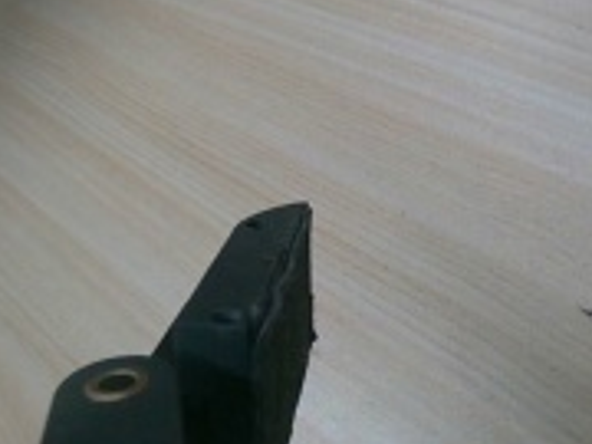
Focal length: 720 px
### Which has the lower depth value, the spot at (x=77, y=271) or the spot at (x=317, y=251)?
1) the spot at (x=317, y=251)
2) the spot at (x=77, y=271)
1

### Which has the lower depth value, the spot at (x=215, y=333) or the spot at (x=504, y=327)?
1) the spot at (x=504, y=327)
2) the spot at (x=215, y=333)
2

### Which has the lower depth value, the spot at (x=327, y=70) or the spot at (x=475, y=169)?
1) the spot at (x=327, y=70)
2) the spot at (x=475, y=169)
2

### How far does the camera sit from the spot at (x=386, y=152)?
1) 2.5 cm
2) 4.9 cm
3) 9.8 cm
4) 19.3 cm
4

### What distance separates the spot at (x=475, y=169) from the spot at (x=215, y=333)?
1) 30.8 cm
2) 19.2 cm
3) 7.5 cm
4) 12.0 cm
4

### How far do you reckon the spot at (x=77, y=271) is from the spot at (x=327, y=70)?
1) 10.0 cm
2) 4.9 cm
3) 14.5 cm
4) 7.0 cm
1

